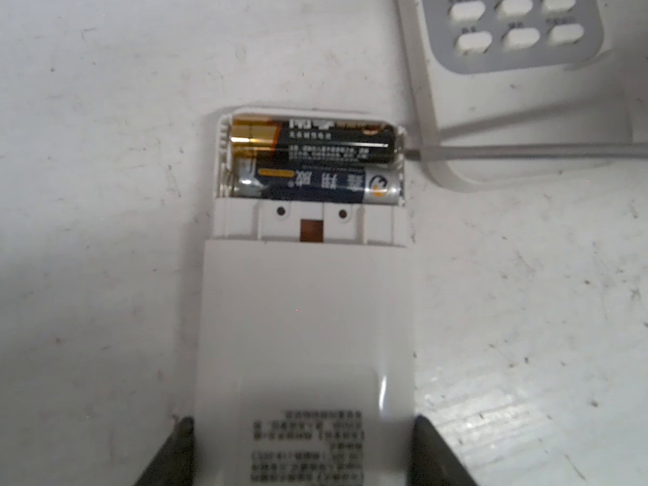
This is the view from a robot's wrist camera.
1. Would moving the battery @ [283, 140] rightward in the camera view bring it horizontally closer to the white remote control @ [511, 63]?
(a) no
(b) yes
b
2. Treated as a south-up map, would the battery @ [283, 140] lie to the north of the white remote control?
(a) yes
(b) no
a
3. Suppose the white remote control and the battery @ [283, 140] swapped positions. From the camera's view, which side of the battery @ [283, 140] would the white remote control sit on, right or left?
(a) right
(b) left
b
